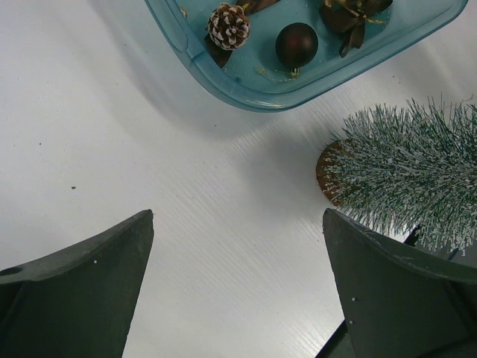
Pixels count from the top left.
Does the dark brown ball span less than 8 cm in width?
Yes
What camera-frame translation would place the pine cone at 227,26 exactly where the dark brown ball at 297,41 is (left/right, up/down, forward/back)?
Right by 7.4 cm / down by 0.8 cm / forward by 1.5 cm
